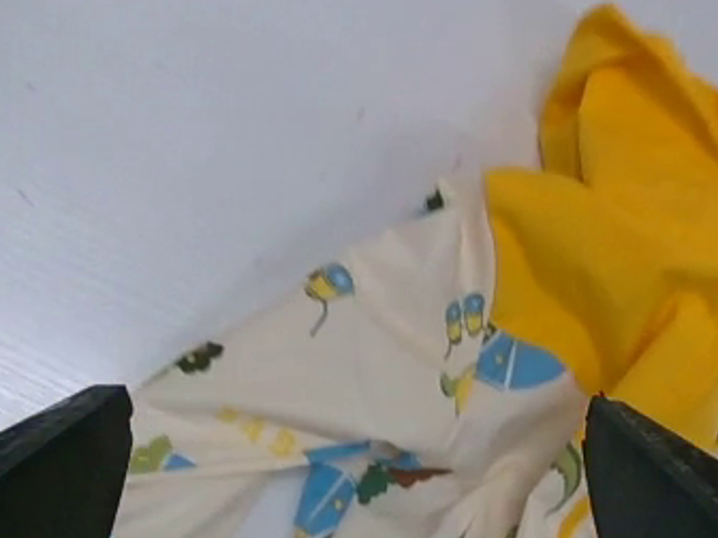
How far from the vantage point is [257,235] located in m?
0.44

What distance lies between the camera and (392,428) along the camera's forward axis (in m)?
0.39

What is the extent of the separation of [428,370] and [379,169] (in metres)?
0.13

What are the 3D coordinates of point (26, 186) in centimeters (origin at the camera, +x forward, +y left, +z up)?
(40.5, 15.7, 3.9)

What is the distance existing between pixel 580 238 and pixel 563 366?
66 millimetres

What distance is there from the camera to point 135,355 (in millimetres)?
402

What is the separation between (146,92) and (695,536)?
393 millimetres

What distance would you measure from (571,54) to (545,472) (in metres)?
0.24

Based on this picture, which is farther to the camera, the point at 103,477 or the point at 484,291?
the point at 484,291

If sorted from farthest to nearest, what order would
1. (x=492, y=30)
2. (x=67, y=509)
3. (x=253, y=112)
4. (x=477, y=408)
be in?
1. (x=492, y=30)
2. (x=253, y=112)
3. (x=477, y=408)
4. (x=67, y=509)

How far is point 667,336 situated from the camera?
0.40 m

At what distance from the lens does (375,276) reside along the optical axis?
16.51 inches

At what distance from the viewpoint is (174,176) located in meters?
0.43

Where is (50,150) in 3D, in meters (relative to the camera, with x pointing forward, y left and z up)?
(0.412, 0.149, 0.057)

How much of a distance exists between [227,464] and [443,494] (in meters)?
0.11

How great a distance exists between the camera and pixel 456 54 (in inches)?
20.02

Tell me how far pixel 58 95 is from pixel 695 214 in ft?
1.03

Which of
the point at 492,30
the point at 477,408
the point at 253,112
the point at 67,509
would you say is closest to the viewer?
the point at 67,509

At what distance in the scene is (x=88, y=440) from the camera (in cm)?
13.1

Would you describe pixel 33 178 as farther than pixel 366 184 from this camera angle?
No

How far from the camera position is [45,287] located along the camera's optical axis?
396 millimetres

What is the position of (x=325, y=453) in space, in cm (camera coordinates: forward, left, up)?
(40.0, 1.6, -8.9)
